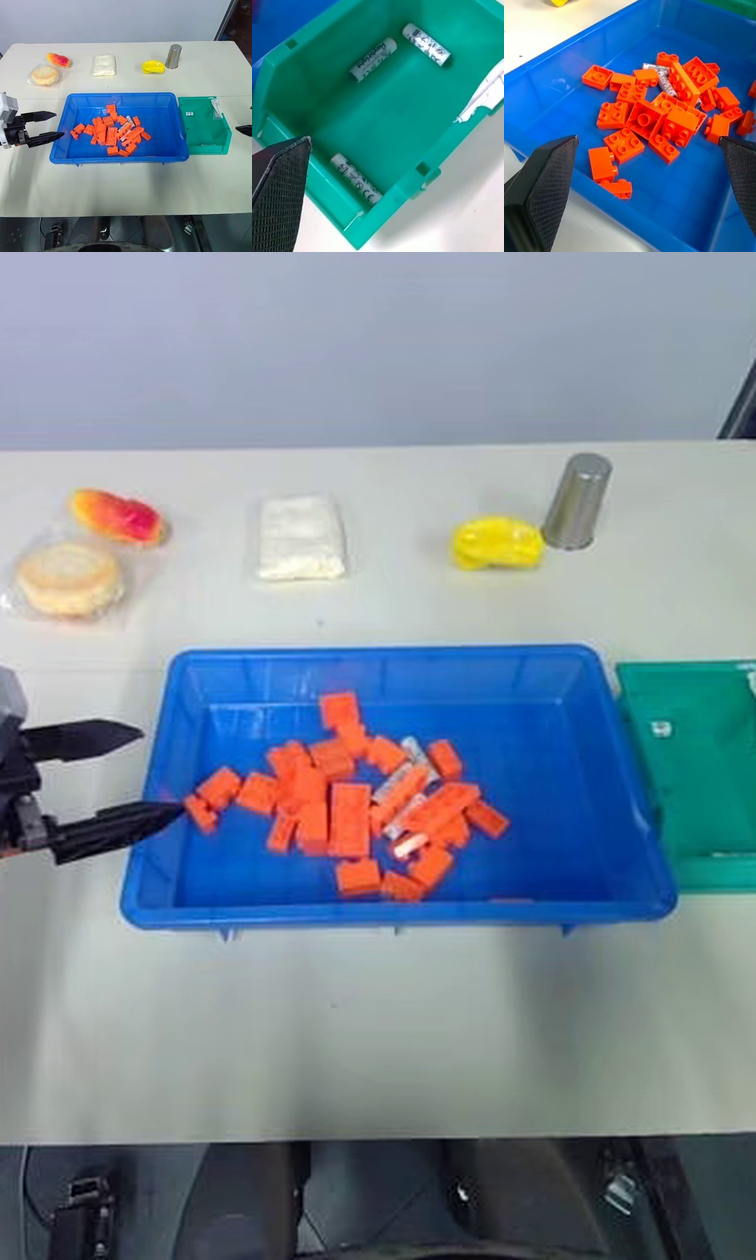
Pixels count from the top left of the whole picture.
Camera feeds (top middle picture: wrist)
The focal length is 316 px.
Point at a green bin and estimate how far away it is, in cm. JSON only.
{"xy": [321, 87], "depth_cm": 23.9}
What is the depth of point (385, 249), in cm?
22.2
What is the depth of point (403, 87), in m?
0.266
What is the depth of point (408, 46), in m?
0.278
